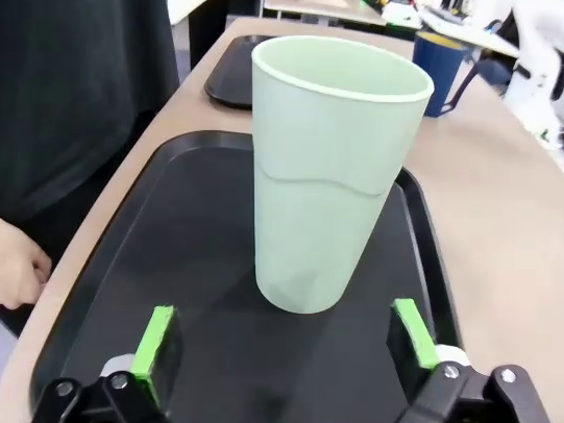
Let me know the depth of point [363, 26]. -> Approximately 1.750 m.
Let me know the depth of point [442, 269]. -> Approximately 0.275 m.
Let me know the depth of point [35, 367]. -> Approximately 0.180 m.
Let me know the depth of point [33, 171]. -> Approximately 0.320 m.
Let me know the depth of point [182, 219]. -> Approximately 0.305 m.
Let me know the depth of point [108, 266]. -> Approximately 0.259 m.
